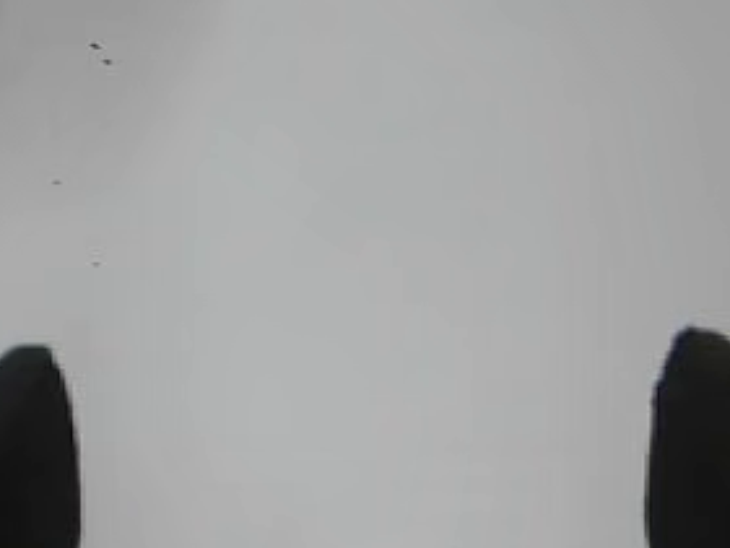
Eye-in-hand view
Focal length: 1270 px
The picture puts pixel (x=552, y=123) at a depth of 44.9 cm.
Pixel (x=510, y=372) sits 39.6 cm from the camera.
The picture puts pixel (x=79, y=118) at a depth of 45.6 cm.
